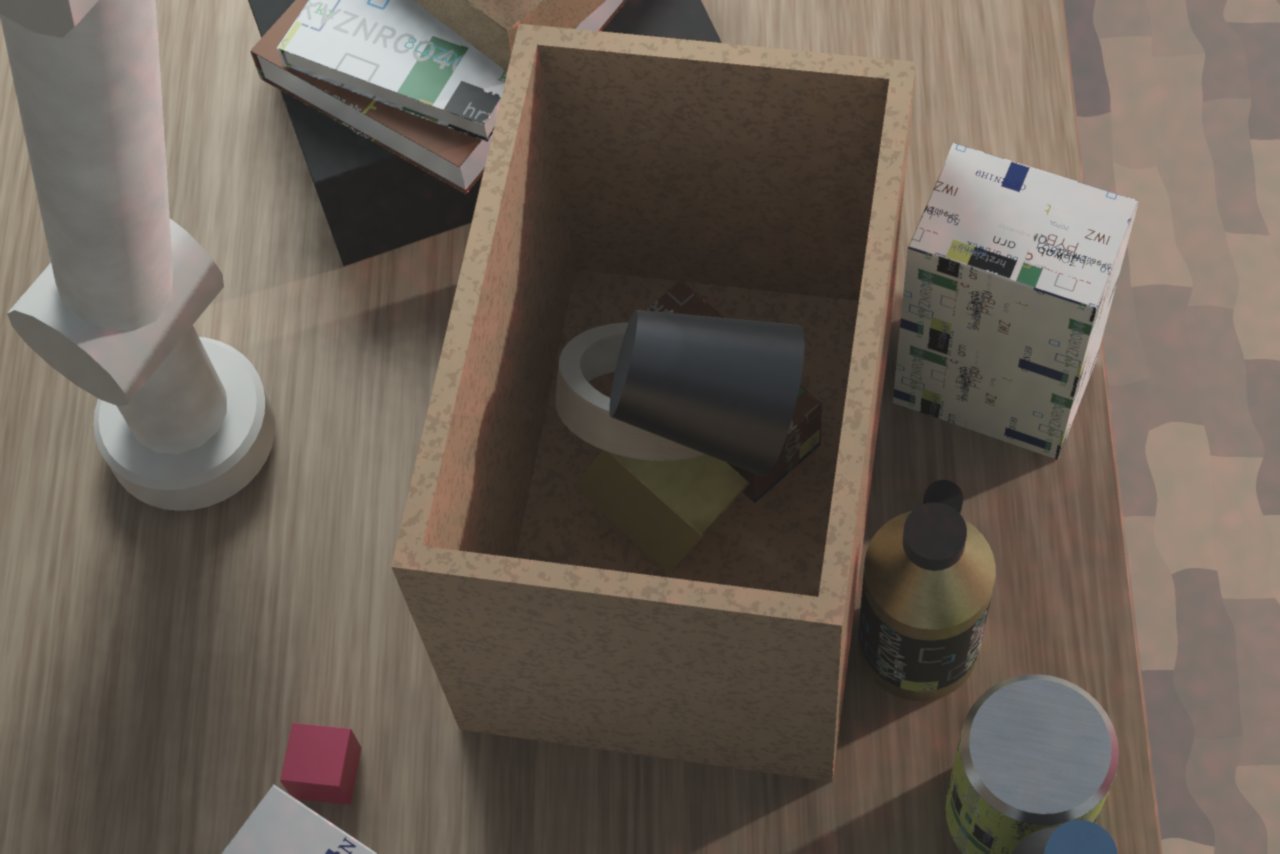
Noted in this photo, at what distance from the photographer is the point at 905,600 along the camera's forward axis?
3.382ft

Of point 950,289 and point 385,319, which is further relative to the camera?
point 385,319

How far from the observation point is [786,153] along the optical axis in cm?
111.4

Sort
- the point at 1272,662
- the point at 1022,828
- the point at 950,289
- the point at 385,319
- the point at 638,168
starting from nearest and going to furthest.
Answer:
the point at 1022,828 → the point at 950,289 → the point at 638,168 → the point at 385,319 → the point at 1272,662

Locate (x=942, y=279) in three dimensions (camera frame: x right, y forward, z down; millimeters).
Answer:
(152, 1071, -74)

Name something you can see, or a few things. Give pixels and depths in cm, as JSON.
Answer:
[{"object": "can", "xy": [1028, 763], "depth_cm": 99.4}, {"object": "cube", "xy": [321, 763], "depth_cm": 109.8}]

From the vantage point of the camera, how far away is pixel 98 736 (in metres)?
1.145

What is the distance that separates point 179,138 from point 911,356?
48.7 centimetres

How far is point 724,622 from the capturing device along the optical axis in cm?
93.3

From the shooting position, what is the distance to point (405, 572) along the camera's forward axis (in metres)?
0.942

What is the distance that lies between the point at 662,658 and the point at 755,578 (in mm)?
184

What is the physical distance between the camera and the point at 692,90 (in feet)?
3.535

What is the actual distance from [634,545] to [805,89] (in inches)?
10.77

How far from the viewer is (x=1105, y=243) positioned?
3.451 feet

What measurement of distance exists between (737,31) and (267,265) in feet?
1.074

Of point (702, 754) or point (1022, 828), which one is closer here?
point (1022, 828)

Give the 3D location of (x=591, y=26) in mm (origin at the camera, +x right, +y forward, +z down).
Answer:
(-28, 1216, -229)

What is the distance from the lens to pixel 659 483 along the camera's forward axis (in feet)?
3.649
